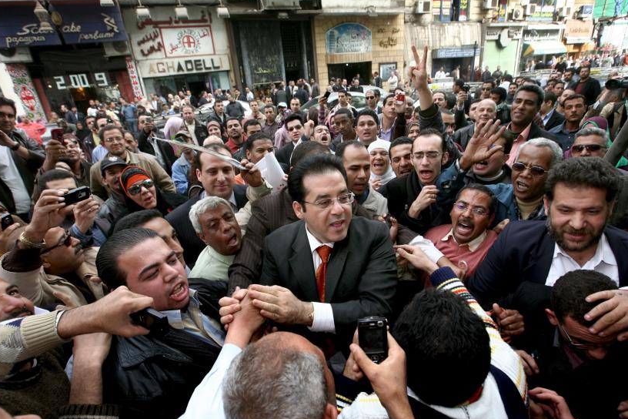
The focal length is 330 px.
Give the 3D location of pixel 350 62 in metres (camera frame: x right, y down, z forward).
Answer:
(2.50, -9.91, 22.49)

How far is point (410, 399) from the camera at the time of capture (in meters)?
1.26

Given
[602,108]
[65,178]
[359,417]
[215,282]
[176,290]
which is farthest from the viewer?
[602,108]

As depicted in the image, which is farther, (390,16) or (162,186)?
(390,16)

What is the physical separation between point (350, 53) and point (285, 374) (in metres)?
24.2

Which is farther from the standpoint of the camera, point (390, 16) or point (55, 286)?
point (390, 16)

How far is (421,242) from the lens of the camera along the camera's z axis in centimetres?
240

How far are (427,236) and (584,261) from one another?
115 cm

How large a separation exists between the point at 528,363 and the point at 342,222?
4.25ft

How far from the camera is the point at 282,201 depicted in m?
2.63

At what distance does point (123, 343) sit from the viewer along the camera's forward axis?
5.20 ft

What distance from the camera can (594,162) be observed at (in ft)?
6.14

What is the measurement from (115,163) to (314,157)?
2.90m

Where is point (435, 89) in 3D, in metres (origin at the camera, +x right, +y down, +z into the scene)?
(4.81, -4.70, 13.01)

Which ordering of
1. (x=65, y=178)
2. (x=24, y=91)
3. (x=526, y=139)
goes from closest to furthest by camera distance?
(x=65, y=178), (x=526, y=139), (x=24, y=91)

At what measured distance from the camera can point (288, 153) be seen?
5.55 m

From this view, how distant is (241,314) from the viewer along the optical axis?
1663mm

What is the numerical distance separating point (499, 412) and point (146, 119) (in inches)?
300

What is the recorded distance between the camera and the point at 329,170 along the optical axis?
2113mm

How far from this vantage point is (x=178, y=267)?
1905 millimetres

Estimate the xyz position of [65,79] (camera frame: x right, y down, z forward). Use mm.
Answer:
(-11506, -5960, 15731)

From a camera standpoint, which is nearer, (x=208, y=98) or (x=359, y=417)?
(x=359, y=417)

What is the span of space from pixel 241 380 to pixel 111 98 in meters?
19.2
